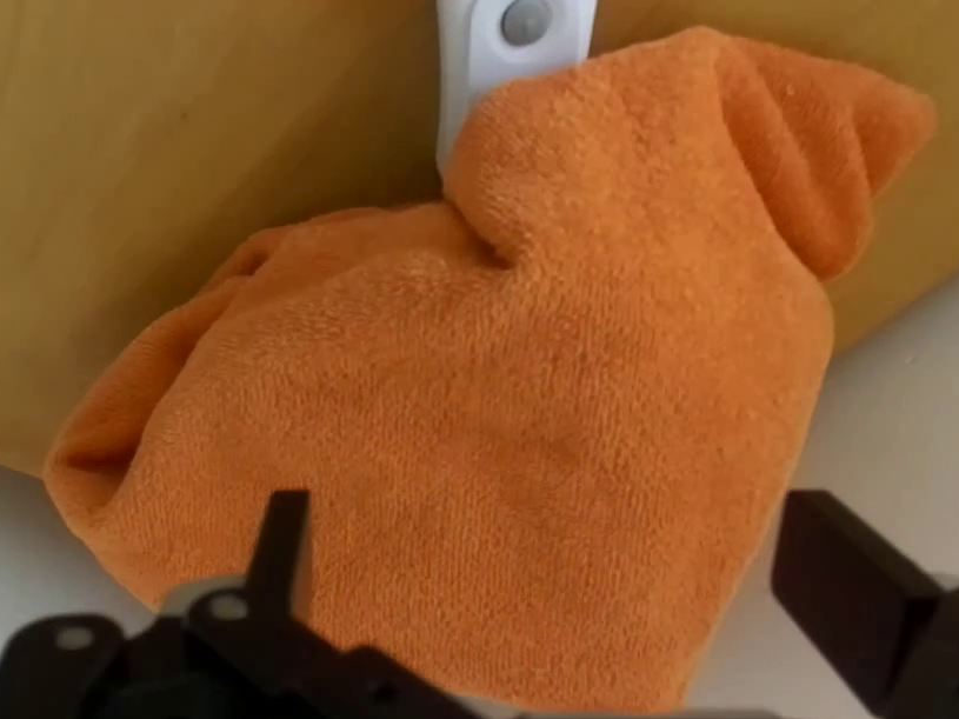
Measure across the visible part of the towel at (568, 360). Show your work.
Real span: about 19.8 cm
Edge pixels: (257, 234), (798, 454)
Span in pixels = sqrt((798 - 257)^2 + (454 - 234)^2) = 584 px
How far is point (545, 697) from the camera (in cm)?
26.3
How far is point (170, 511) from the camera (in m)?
0.264
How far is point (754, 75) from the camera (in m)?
0.278
